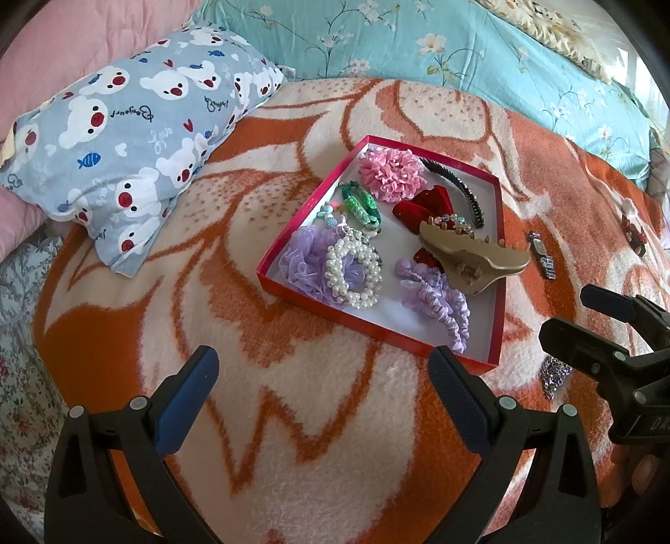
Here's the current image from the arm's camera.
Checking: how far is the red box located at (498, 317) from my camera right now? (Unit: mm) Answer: 183
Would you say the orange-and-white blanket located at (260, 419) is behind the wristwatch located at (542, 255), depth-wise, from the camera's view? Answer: no
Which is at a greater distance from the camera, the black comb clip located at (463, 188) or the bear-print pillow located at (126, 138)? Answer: black comb clip
